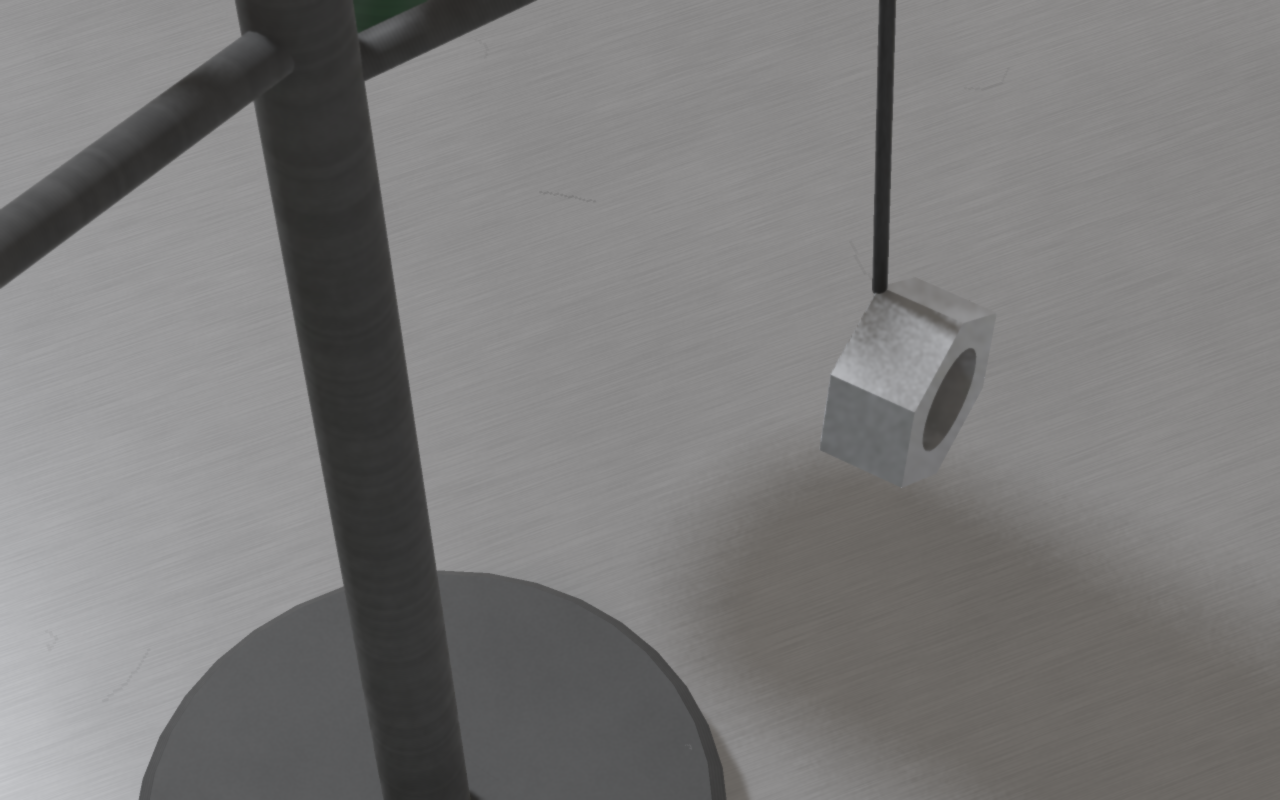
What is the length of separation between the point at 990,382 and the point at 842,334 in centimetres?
3.5

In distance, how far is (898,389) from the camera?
0.631 metres

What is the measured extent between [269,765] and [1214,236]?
0.246 m

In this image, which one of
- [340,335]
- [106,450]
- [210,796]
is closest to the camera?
[340,335]

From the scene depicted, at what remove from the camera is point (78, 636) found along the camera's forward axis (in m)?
0.752

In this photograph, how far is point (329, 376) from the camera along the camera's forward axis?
581 mm

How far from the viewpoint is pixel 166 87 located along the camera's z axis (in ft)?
2.766

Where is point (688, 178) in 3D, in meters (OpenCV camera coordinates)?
(0.011, -0.050, 0.821)

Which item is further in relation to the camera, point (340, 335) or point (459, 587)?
point (459, 587)

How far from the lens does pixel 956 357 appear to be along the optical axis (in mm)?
638

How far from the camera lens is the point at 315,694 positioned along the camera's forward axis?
0.725 meters

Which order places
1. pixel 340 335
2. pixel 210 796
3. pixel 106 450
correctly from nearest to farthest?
pixel 340 335, pixel 210 796, pixel 106 450

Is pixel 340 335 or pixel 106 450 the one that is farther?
pixel 106 450

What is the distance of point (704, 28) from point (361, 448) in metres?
0.276

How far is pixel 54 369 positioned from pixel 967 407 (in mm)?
233

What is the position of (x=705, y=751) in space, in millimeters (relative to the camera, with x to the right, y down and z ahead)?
(13, 70, 714)

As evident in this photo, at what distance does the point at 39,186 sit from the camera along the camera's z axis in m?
0.480

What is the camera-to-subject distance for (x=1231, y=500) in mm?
762

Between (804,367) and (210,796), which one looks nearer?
(210,796)

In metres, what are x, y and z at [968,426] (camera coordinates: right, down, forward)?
(0.071, 0.006, 0.776)

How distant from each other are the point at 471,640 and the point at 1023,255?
0.162m

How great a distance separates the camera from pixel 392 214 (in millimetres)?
818

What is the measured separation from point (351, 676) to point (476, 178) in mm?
145
